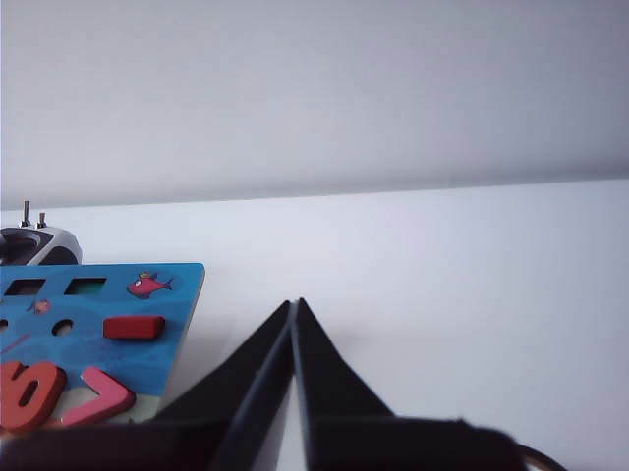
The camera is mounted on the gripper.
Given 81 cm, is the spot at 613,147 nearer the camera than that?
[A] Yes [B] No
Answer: A
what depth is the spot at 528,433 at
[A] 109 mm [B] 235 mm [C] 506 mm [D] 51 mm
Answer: B
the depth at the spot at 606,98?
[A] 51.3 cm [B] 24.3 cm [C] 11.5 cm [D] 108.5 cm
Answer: A
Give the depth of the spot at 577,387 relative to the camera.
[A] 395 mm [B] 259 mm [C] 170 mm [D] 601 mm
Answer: B
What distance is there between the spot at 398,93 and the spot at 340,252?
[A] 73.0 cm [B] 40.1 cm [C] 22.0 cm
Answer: C
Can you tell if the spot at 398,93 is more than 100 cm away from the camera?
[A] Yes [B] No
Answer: B
